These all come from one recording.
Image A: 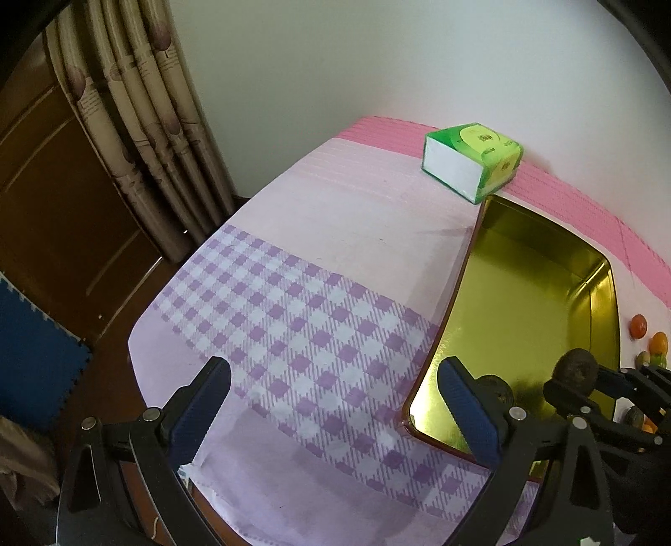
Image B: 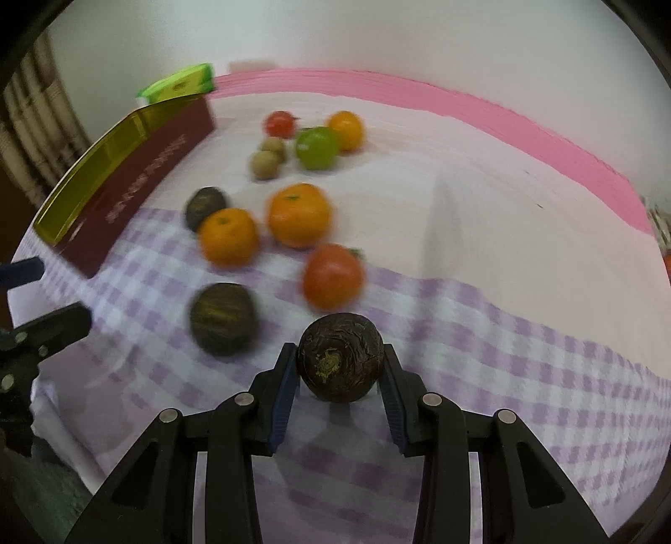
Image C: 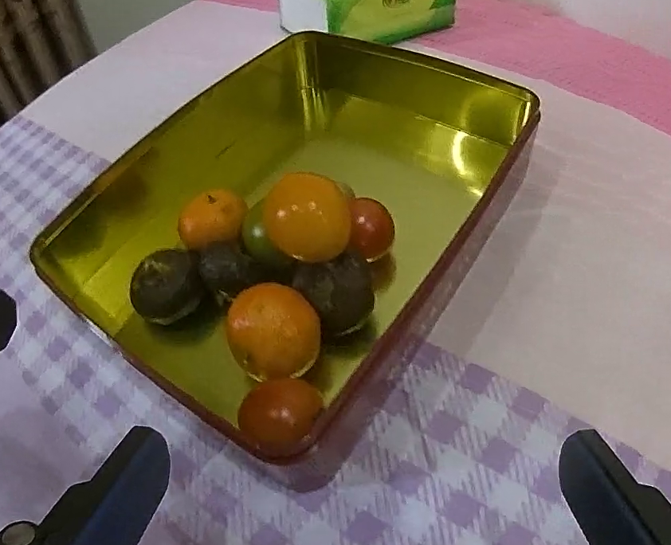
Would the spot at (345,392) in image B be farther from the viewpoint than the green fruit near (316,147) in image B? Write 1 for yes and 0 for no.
0
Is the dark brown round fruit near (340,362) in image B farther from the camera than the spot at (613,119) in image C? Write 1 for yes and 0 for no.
0
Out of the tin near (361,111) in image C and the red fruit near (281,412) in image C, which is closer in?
red fruit
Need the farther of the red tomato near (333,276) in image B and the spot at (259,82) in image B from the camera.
spot at (259,82) in image B
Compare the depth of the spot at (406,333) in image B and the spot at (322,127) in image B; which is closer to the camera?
spot at (406,333) in image B
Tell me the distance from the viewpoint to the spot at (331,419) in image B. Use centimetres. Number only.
11.4
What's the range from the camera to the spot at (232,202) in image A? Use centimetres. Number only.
106.4
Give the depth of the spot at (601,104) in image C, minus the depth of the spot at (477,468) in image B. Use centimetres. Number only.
23.1
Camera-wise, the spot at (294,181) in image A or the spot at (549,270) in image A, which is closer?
spot at (549,270) in image A
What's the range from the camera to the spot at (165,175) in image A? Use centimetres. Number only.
73.2
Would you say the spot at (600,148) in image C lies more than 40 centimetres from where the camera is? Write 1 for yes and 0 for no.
0
